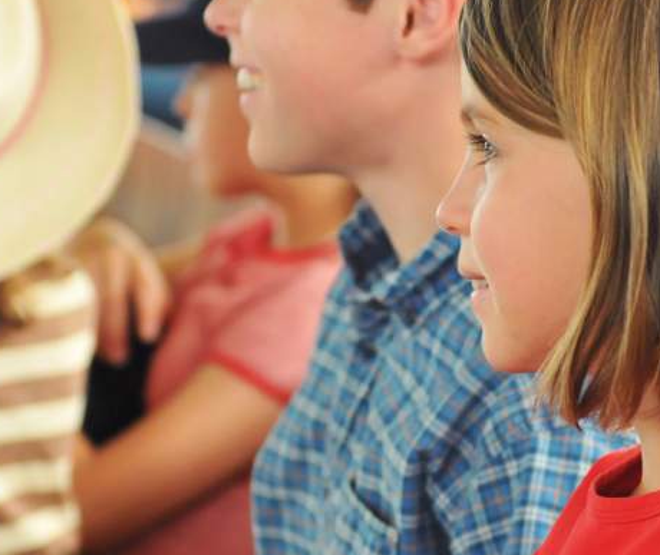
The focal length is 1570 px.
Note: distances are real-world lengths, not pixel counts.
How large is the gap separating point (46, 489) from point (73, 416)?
0.07m

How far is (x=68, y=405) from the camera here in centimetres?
149

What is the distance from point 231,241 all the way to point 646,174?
1154mm

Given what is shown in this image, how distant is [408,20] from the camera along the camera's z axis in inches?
42.3

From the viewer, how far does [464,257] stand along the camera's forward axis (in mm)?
798

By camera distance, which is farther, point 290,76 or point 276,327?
point 276,327

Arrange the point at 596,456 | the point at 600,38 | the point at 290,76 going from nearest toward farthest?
the point at 600,38
the point at 596,456
the point at 290,76

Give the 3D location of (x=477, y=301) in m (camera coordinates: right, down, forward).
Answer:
(0.07, 0.01, 0.79)

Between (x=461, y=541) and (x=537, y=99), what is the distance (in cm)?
30

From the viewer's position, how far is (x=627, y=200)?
68cm

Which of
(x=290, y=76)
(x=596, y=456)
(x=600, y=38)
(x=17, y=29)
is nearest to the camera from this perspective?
(x=600, y=38)

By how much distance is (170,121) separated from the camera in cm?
340

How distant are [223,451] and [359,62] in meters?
0.56

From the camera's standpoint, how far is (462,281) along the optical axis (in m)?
1.00

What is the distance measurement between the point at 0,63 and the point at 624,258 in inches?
37.2

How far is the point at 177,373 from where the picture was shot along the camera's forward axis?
66.9 inches

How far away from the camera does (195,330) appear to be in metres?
1.70

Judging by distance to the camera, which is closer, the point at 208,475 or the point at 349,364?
the point at 349,364

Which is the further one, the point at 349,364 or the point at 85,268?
the point at 85,268

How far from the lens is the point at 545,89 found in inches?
28.6

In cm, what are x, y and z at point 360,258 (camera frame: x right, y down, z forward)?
(2, -1, 115)

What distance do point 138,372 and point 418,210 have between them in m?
0.79

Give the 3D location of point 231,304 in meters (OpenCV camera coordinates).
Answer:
(-0.10, 0.03, 1.65)
